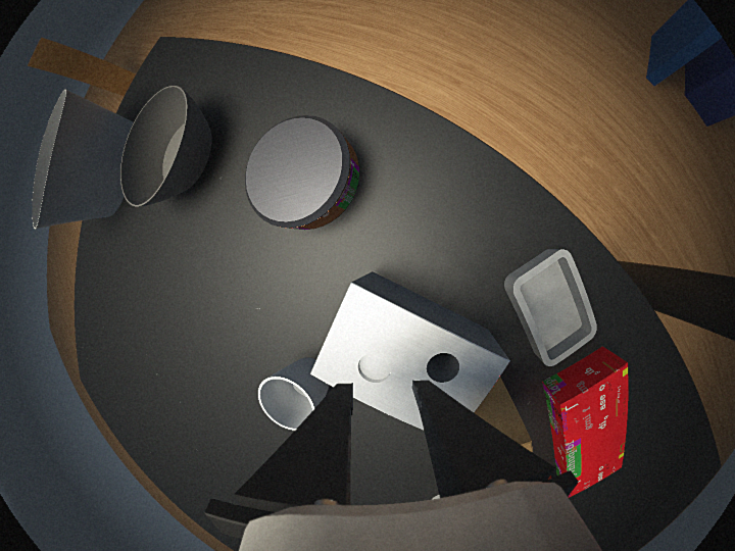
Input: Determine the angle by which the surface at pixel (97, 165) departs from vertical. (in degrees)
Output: 7
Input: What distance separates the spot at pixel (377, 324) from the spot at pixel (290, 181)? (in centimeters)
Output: 11.1
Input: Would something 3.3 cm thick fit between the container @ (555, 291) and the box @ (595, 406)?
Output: Nope.
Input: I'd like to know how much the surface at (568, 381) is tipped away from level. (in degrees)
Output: 90
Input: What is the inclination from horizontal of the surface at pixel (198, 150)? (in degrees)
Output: 68
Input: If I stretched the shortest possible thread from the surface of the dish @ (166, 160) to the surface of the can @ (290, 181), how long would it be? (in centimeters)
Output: 6.8
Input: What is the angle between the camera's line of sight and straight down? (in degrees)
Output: 14
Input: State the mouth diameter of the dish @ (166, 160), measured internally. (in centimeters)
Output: 12.4
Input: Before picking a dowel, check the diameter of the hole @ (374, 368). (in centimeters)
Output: 1.9
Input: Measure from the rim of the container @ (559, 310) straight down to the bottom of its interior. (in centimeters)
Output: 1.6
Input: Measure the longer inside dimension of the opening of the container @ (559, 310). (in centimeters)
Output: 6.6
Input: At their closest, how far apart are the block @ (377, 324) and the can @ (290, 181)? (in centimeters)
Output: 4.8
